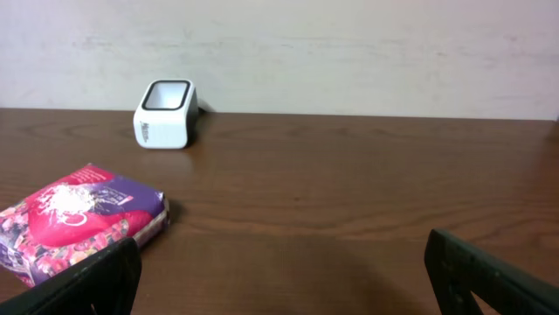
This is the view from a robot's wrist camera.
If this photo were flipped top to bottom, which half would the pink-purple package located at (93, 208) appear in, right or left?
left

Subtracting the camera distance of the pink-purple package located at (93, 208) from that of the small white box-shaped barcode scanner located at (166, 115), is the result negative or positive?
positive

